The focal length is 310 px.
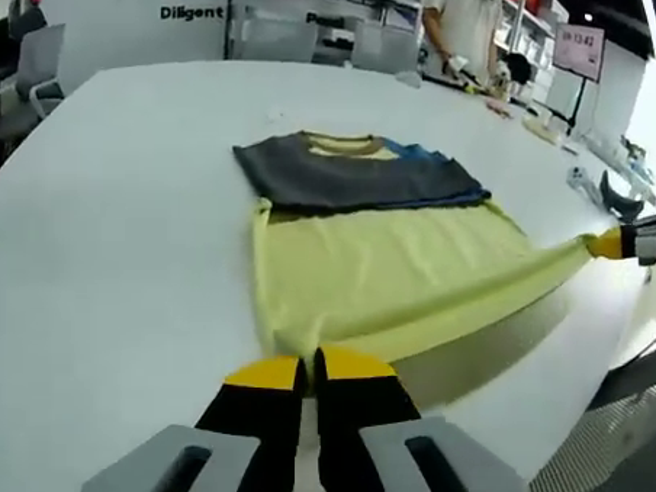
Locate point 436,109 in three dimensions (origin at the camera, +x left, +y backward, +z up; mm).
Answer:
(-321, -787, 379)

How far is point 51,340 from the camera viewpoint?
14.1 centimetres

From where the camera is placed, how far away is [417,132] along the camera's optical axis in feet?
1.89

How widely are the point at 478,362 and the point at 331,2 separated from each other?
3017mm

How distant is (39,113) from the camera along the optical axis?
963 millimetres

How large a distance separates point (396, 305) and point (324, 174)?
0.774 ft

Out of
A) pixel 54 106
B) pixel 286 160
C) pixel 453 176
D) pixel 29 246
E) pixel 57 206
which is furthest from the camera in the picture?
pixel 54 106

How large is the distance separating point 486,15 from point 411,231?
151.7cm

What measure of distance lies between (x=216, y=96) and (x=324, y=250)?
1.518ft

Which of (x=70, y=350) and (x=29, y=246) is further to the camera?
(x=29, y=246)

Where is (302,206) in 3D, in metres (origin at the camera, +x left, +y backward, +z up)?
(0.024, -0.294, 0.038)

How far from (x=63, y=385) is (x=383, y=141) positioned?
1.667 ft

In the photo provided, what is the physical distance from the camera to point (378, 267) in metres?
0.27

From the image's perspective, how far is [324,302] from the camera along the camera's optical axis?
0.743 ft

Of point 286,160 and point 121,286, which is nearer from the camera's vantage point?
point 121,286

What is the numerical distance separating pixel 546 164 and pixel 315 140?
0.68 metres

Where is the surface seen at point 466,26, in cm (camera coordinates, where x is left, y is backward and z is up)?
(-71.6, -110.1, 101.6)

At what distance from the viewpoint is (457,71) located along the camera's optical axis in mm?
1135

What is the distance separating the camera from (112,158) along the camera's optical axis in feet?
1.02

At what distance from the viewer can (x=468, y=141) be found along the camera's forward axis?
617mm

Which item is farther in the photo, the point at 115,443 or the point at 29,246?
the point at 29,246

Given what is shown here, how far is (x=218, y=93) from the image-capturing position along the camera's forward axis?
560 millimetres

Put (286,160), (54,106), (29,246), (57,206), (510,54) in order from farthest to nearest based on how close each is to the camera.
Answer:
(510,54) → (54,106) → (286,160) → (57,206) → (29,246)
